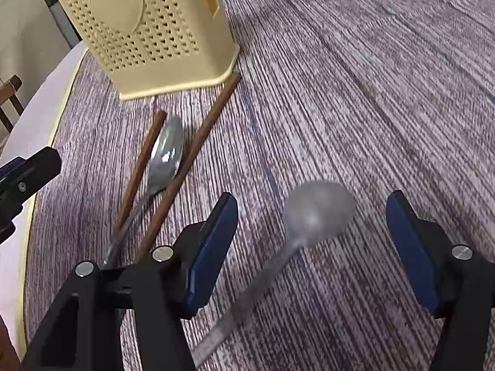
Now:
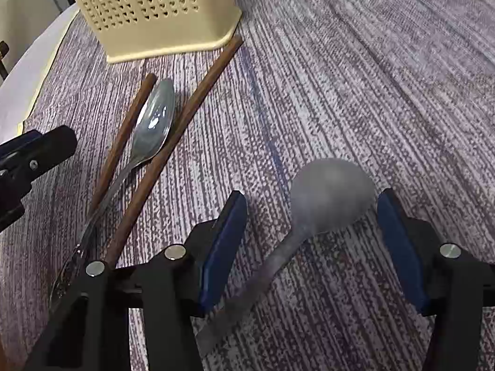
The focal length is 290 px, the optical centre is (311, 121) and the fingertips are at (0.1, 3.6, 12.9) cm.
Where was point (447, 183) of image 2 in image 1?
[423, 196]
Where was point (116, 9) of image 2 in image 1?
[125, 52]
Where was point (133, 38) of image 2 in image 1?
[142, 78]
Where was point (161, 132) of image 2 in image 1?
[173, 163]
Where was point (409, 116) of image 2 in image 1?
[390, 137]
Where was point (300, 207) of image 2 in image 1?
[292, 222]
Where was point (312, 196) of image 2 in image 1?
[302, 213]
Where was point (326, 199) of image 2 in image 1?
[315, 215]
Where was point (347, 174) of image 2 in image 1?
[333, 193]
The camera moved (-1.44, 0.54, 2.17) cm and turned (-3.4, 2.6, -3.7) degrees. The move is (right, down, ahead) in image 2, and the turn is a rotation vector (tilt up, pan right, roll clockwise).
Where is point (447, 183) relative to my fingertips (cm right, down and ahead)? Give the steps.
Match in image 1: (423, 196)
Lens distortion: too large to triangulate
Depth by eye ≈ 12.7 cm
Right of the camera ≈ 6.6 cm
Down from the camera ≈ 3.0 cm
From the fingertips = (right, down, depth) - fingertips = (6.6, 3.0, 12.7) - (0.1, 3.6, 12.9) = (6.5, -0.6, -0.2) cm
Between the fingers? no
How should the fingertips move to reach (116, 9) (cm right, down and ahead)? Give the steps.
Match in image 1: (125, 52)
Lens distortion: too large to triangulate
Depth by eye ≈ 17.9 cm
Right of the camera ≈ -15.5 cm
Down from the camera ≈ -9.0 cm
From the fingertips = (right, down, depth) - fingertips = (-15.5, -9.0, 17.9) - (0.1, 3.6, 12.9) = (-15.6, -12.6, 5.0) cm
Between the fingers? no
